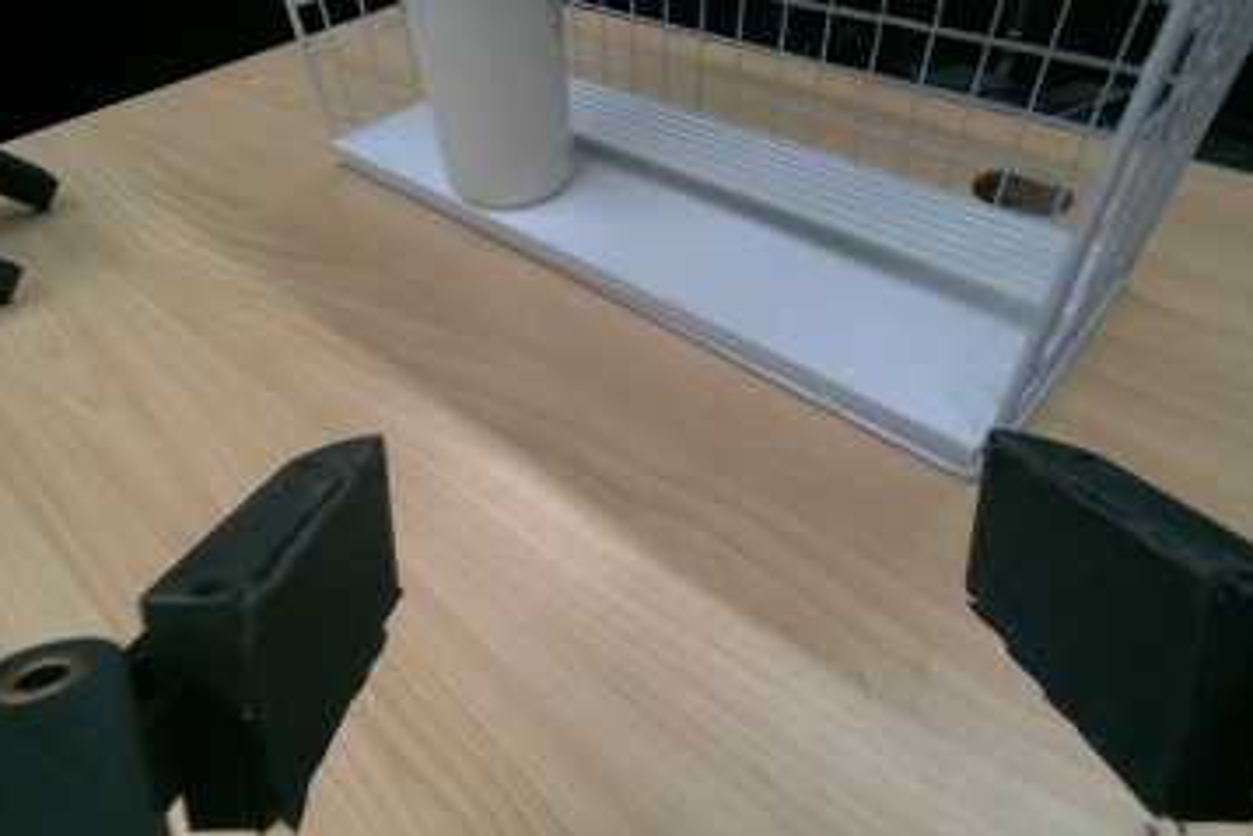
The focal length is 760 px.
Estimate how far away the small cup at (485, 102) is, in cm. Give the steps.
Real size ≈ 6.4 cm
Edges: (429, 107), (568, 95)
Size in the image = √((568 - 429)² + (107 - 95)²) = 140 px
Distance = focal length × real size / size in the image = 760 × 6.4 / 140 = 34.7 cm
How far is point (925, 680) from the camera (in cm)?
22.0
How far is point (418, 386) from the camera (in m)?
0.314
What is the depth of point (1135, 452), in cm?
27.6
